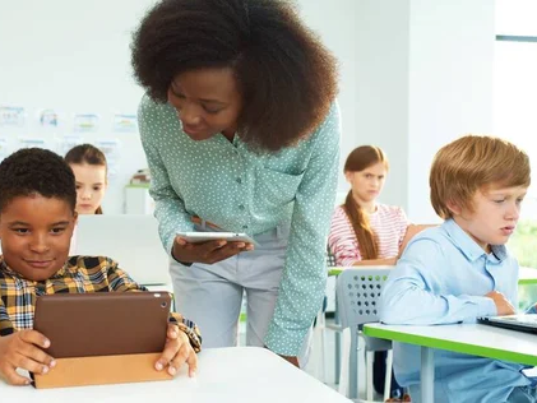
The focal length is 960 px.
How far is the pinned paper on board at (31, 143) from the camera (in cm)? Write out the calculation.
Endpoints: (17, 143), (47, 143)
Physical span ≈ 20.4 cm
Span in the image = 47 − 17 = 30 px
Depth = focal length × physical span ÷ span in the image = 960 × 20.4 ÷ 30 = 652.8 cm
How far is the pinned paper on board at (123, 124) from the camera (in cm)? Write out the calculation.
Endpoints: (113, 123), (137, 123)
Physical span ≈ 17.3 cm
Span in the image = 137 − 113 = 24 px
Depth = focal length × physical span ÷ span in the image = 960 × 17.3 ÷ 24 = 692.0 cm
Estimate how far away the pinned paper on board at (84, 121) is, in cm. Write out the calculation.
Endpoints: (73, 122), (98, 122)
Physical span ≈ 17.5 cm
Span in the image = 98 − 73 = 25 px
Depth = focal length × physical span ÷ span in the image = 960 × 17.5 ÷ 25 = 672.0 cm
